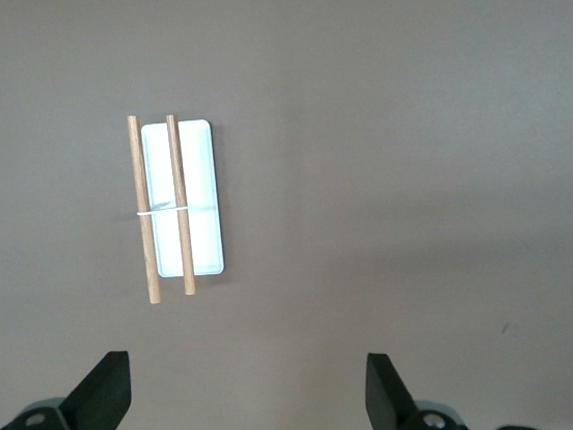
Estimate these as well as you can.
* **pixel <281, 273> depth estimate:** 0.643 m
* **spatial distance pixel <20, 157> to pixel <545, 258>:** 0.845 m
* **sensor-to-pixel <378, 215> distance:** 0.631 m
* **pixel <253, 213> observed depth:** 0.632 m
* **measured depth of pixel <499, 203>:** 0.628 m
* **distance from camera to pixel <545, 258>:** 0.638 m
* **distance camera to pixel <364, 35>:** 0.600 m
* **true distance pixel <364, 35> to pixel <253, 213>:** 0.311 m
